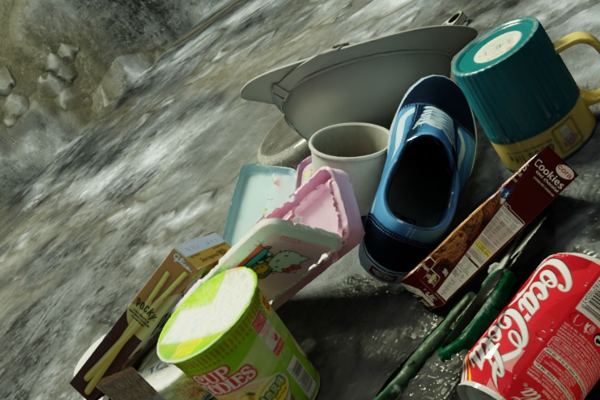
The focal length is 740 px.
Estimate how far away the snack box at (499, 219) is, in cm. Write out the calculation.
Edge pixels: (417, 298), (563, 159)
Actual span ≈ 15.4 cm
Span in pixels = √((563 − 417)² + (298 − 159)²) = 202 px
Depth = focal length × actual span / span in pixels = 740 × 15.4 / 202 = 56.4 cm
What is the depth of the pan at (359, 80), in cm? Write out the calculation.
Edge pixels: (277, 122), (476, 36)
Actual span ≈ 29.6 cm
Span in pixels = √((476 − 277)² + (122 − 36)²) = 217 px
Depth = focal length × actual span / span in pixels = 740 × 29.6 / 217 = 100.9 cm
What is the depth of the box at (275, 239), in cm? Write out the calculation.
Edge pixels: (182, 300), (335, 169)
Actual span ≈ 17.8 cm
Span in pixels = √((335 − 182)² + (300 − 169)²) = 201 px
Depth = focal length × actual span / span in pixels = 740 × 17.8 / 201 = 65.5 cm
